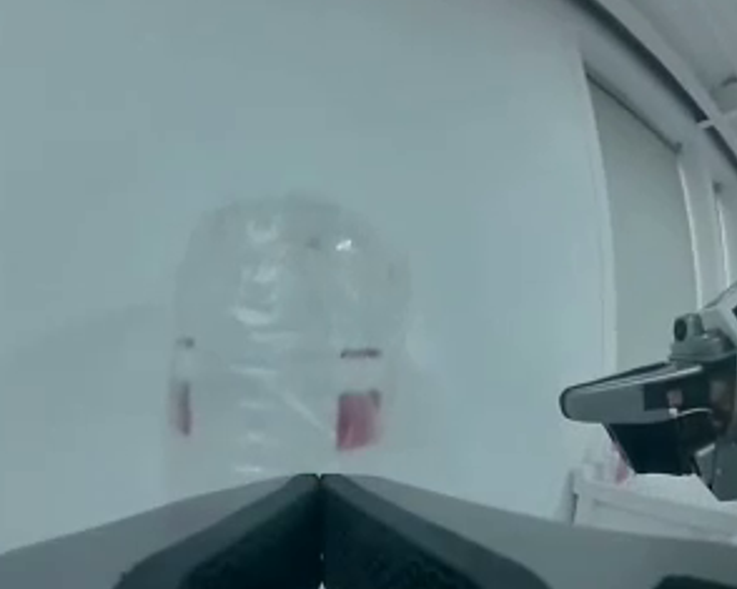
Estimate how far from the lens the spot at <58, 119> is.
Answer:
Roughly 19.4 in from the viewpoint.
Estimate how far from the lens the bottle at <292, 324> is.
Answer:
Roughly 14.0 in from the viewpoint.
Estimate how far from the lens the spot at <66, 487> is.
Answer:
Roughly 18.0 in from the viewpoint.
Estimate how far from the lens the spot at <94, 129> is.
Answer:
Roughly 20.6 in from the viewpoint.
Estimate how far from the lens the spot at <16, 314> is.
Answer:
Roughly 17.6 in from the viewpoint.
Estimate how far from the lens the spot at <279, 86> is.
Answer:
Roughly 27.7 in from the viewpoint.
